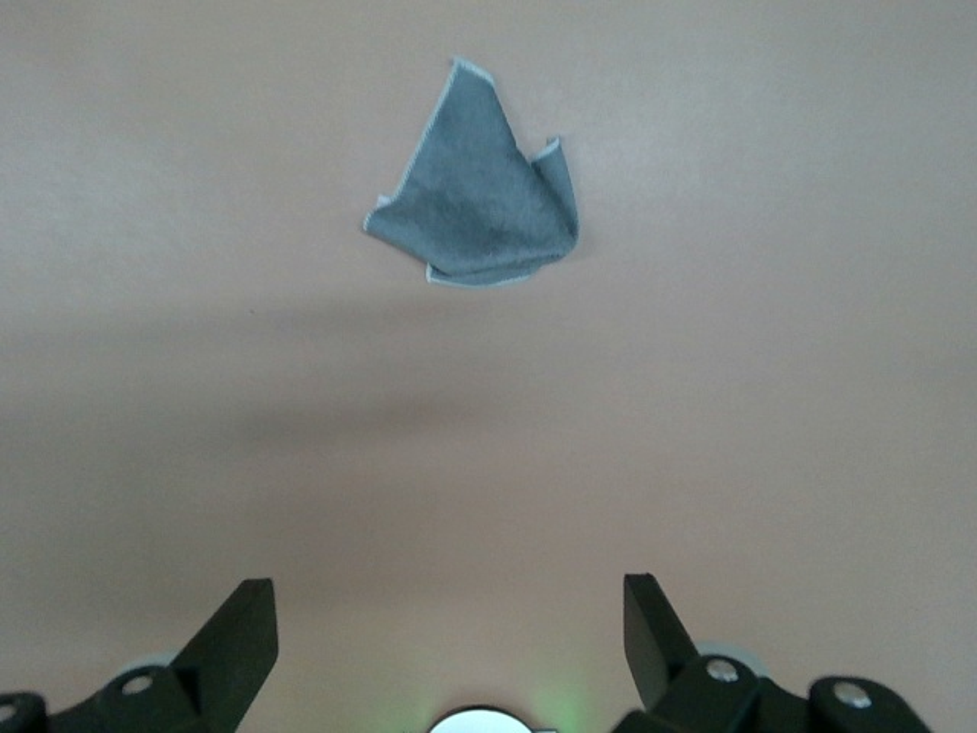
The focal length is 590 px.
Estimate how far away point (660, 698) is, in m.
0.106
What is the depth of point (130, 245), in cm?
58.0
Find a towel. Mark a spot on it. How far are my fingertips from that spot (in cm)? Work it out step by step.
Where the fingertips would meet: pixel (453, 584), depth ≈ 16.4 cm
Towel: pixel (484, 197), depth ≈ 56.2 cm
Forward = object depth − fingertip depth = 56.2 − 16.4 = 39.8 cm
Right of the fingertips ≈ 0.4 cm
Down from the fingertips ≈ -22.3 cm
Straight-line distance = √(forward² + right² + down²) = √(39.8² + 0.4² + (-22.3)²) = 45.6 cm
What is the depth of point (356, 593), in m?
0.673
